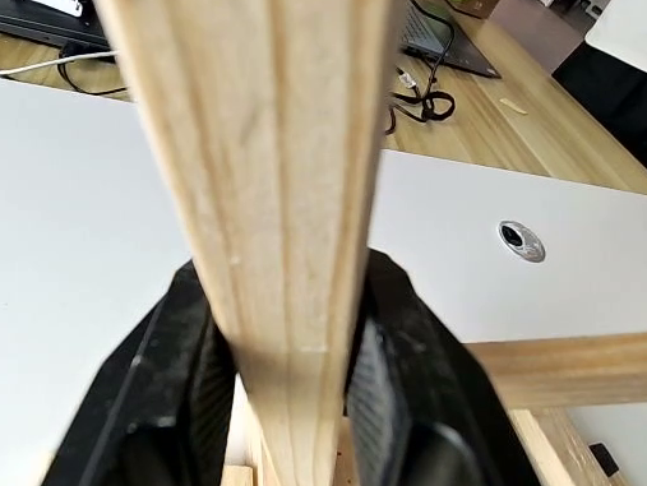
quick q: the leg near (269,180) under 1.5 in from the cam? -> no
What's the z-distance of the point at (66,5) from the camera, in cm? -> about 38.2 cm
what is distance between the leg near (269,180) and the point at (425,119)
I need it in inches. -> about 20.8 in
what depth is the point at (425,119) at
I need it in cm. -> about 53.2 cm
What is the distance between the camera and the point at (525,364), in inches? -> about 4.0 in
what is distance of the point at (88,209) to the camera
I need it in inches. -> about 10.6 in
